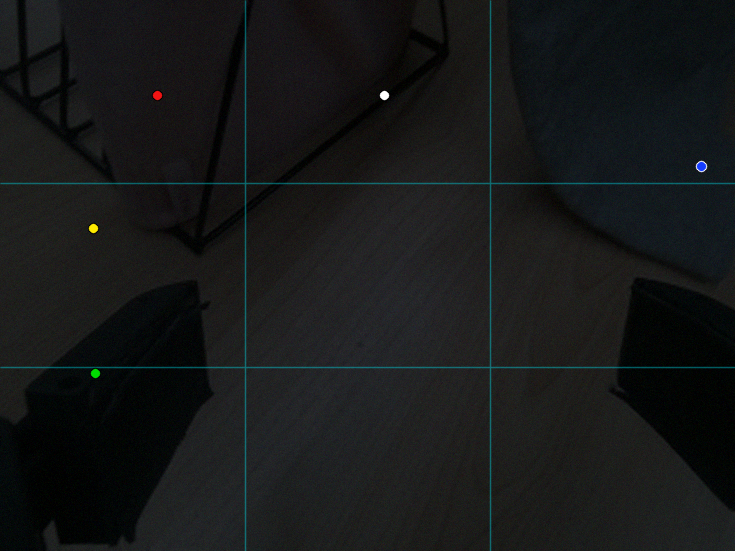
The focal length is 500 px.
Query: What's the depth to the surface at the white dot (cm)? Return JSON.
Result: {"value_cm": 27.0}
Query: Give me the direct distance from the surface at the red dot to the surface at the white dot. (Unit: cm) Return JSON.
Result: {"value_cm": 14.4}
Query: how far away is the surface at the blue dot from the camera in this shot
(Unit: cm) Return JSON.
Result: {"value_cm": 25.5}
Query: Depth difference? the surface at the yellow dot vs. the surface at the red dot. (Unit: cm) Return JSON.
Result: {"value_cm": 6.1}
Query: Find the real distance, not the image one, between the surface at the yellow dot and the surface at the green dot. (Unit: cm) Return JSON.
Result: {"value_cm": 17.6}
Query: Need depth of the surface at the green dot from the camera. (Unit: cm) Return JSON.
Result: {"value_cm": 6.4}
